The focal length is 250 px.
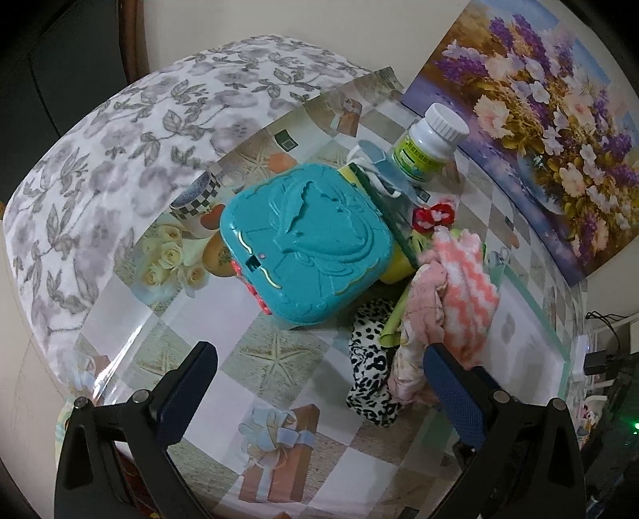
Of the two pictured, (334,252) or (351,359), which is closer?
(334,252)

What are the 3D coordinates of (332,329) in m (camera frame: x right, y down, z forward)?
(0.012, 0.045, 0.196)

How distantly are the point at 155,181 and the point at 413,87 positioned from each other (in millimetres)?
424

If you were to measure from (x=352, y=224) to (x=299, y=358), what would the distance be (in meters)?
0.112

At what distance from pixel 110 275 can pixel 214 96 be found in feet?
0.868

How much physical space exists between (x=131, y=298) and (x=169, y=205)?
0.273ft

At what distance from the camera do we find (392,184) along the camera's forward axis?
0.197 meters

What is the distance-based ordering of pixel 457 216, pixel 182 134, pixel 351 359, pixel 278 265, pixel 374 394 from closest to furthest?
pixel 278 265, pixel 374 394, pixel 351 359, pixel 182 134, pixel 457 216

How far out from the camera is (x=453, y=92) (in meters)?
0.285

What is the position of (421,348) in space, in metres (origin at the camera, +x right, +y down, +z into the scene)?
(0.058, 0.042, 0.126)

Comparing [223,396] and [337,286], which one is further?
[223,396]

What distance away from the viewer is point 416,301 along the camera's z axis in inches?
5.07

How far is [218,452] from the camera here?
0.455 feet

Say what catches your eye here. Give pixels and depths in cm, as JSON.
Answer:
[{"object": "desk", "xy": [280, 371], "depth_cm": 17.5}]

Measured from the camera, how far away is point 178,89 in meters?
0.242

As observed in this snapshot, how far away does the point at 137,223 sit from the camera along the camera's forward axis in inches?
6.97

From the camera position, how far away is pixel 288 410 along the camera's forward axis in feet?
0.544

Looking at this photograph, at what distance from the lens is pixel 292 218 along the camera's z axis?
4.55 inches
